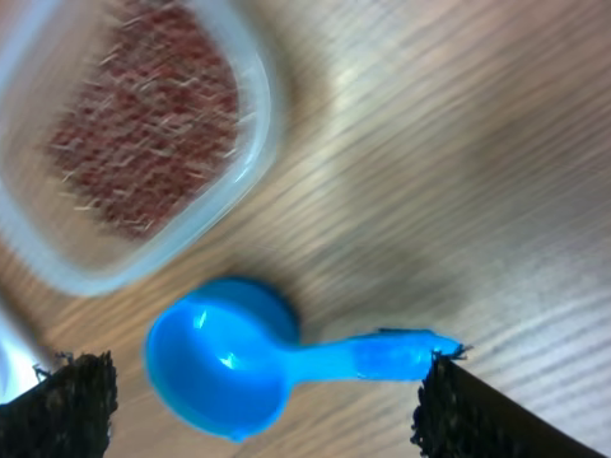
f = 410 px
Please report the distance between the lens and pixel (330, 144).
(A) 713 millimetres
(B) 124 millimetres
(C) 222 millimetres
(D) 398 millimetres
C
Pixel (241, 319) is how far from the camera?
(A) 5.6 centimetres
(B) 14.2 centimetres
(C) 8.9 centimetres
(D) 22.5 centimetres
D
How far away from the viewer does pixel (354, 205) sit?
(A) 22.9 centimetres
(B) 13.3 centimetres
A
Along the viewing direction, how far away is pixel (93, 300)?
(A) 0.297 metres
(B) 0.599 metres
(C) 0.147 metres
A
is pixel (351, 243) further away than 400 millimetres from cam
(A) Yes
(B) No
B
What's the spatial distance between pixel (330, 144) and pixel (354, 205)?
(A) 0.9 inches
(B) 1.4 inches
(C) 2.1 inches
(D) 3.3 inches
B
